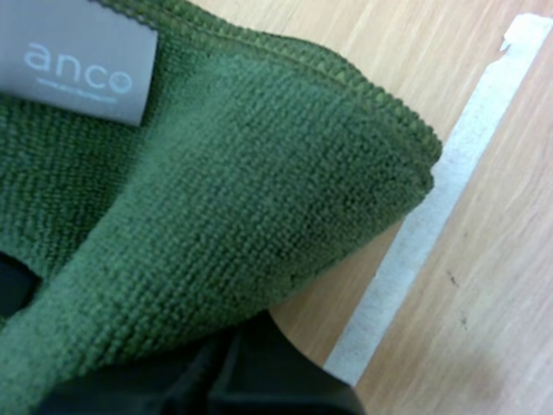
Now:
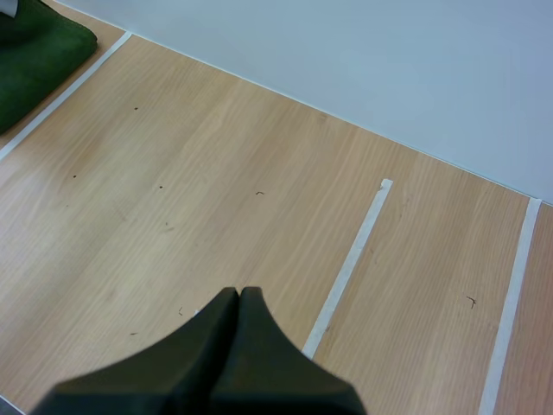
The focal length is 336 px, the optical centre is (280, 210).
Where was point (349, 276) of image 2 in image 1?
[365, 363]
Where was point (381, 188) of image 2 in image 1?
[505, 49]
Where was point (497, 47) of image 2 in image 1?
out of view
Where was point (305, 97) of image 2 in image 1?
out of view
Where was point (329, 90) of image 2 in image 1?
out of view
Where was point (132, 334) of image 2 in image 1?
out of view
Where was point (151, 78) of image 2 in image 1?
out of view
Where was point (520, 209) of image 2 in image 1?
out of view
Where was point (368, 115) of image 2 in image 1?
out of view
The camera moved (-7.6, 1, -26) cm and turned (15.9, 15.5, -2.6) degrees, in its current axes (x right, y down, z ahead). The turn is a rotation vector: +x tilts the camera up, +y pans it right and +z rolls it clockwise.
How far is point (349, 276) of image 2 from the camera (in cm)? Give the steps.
Match in image 1: (365, 363)
Lens distortion: small
With the camera's turn undone = (365, 363) rotated by (-15.9, -15.5, 2.6) degrees = (268, 491)
Parallax in y = 491 - 276 = 215 px
Pixels from centre = 491 - 210 = 281 px
Depth = (focal length * move down - pixels from centre * move ahead) / parallax = (336 * 1 - 281 * (-26)) / 215 = (336 - (-7306)) / 215 = 7642 / 215 = 35.5 cm
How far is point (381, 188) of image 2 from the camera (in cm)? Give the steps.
Match in image 1: (505, 49)
Lens distortion: small
With the camera's turn undone = (505, 49) rotated by (-15.9, -15.5, 2.6) degrees = (383, 171)
Parallax in y = 171 - 188 = -17 px
Pixels from centre = 171 - 210 = -39 px
Depth = (focal length * move down - pixels from centre * move ahead) / parallax = (336 * 1 - (-39) * (-26)) / (-17) = (336 - 1014) / (-17) = -678 / (-17) = 39.9 cm
